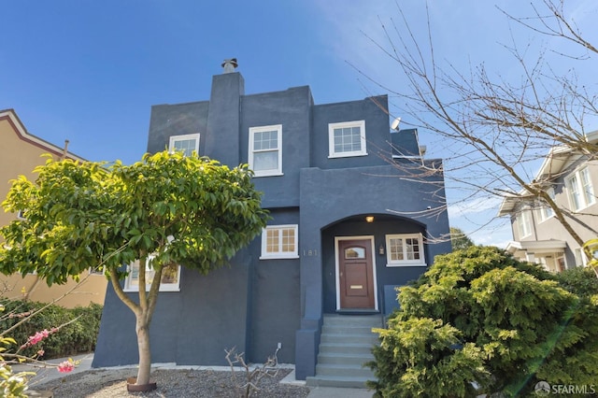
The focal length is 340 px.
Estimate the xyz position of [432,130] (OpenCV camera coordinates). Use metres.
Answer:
(1.40, -0.72, 3.61)

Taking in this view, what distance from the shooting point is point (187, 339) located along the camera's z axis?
9.07 metres

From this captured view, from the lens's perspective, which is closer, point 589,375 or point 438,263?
point 589,375

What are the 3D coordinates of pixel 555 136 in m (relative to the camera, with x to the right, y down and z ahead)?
(2.28, -0.55, 3.04)

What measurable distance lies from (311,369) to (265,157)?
19.7ft

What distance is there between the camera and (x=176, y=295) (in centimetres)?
977

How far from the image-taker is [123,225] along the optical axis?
252 inches

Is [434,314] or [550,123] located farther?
[434,314]

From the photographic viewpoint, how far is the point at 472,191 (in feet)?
12.3

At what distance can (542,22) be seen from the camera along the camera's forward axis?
3.47 metres

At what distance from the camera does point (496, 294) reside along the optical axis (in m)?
4.03

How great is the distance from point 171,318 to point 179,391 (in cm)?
323

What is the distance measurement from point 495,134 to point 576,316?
7.32 feet

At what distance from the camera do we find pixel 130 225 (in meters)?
6.36

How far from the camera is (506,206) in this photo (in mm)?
18688

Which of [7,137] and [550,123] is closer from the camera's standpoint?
[550,123]

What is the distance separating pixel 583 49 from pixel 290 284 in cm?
758

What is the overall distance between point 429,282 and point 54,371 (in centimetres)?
1015

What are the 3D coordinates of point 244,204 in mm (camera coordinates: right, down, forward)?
(-1113, 105, 6957)

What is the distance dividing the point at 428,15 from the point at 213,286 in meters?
8.05

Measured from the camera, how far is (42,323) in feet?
34.8

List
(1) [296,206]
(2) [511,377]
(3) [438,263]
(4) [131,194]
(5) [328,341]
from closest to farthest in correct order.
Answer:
(2) [511,377], (3) [438,263], (4) [131,194], (5) [328,341], (1) [296,206]

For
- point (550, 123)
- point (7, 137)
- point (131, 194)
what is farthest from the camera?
point (7, 137)
